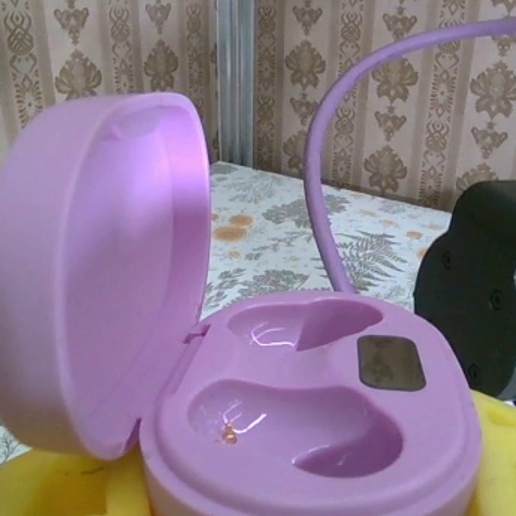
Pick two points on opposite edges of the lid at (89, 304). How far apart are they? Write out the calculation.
Real size ≈ 3.6 cm
Endpoints: (82, 452), (101, 97)
Size in pixels = sqrt((101 - 82)^2 + (452 - 97)^2) = 356 px
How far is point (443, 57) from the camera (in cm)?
76.8
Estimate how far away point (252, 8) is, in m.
0.881
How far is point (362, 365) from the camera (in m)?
0.076
